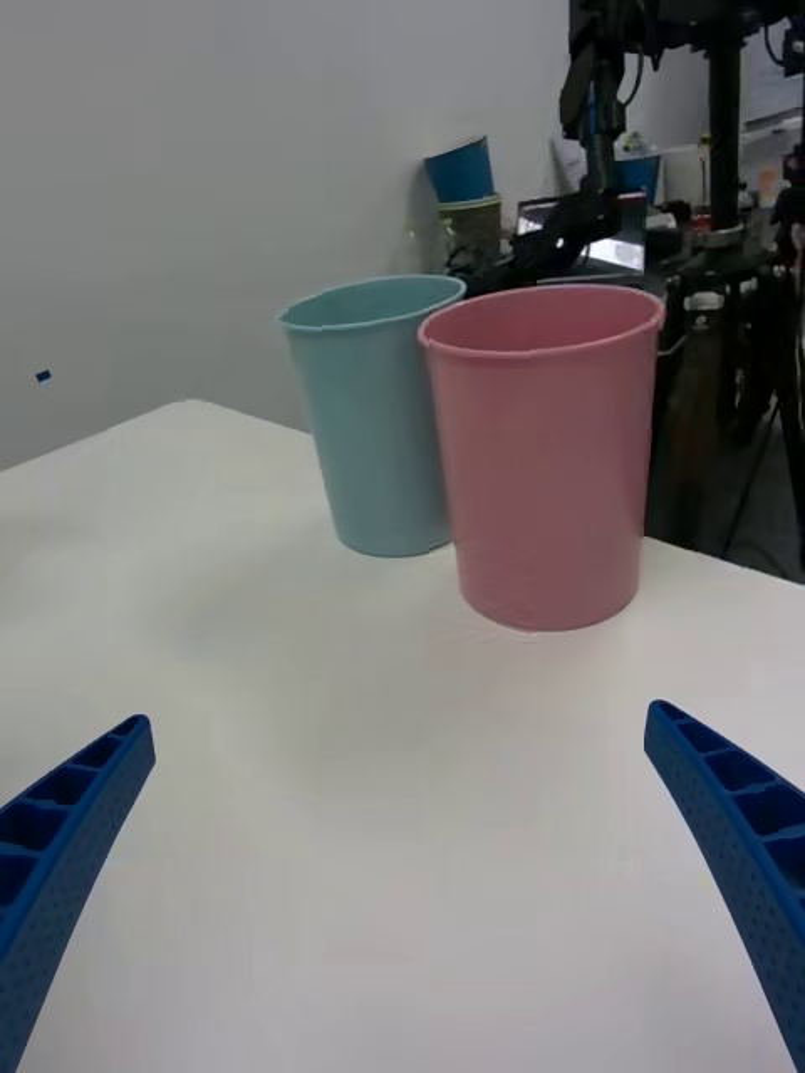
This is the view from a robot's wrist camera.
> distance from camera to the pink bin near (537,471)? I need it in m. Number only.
0.429
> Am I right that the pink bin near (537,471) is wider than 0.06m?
Yes
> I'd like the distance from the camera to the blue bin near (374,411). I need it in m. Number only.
0.545
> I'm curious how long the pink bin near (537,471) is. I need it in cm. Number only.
26.8
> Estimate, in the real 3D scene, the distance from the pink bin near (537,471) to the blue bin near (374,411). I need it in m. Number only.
0.171
